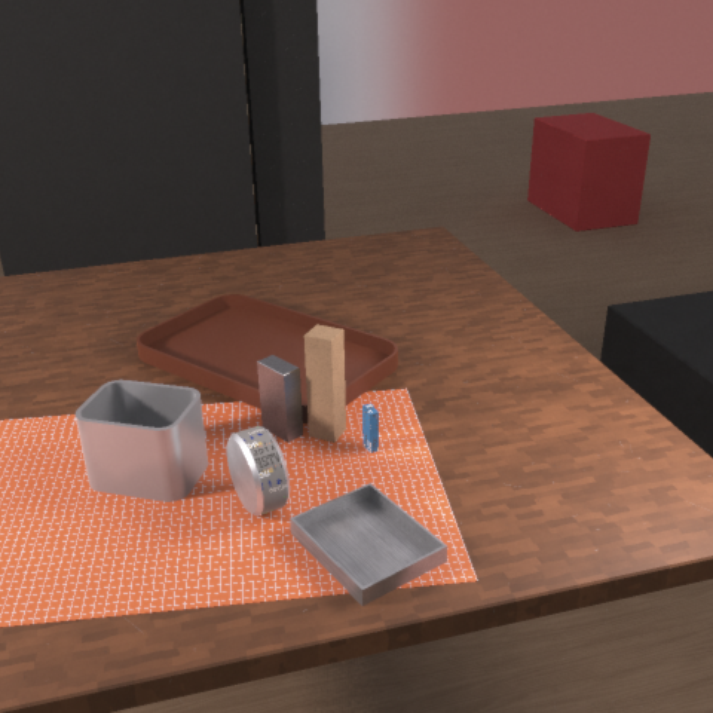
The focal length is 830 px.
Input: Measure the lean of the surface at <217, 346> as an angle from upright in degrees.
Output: 90°
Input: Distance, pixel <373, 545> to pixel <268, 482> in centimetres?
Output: 11.6 cm
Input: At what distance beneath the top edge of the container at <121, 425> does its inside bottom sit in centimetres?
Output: 8.2 cm
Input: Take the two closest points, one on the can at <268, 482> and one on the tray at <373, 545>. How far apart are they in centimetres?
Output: 1.8 cm
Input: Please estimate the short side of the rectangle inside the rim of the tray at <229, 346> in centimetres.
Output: 19.7 cm
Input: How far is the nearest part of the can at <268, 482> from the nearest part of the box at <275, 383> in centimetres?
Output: 7.4 cm
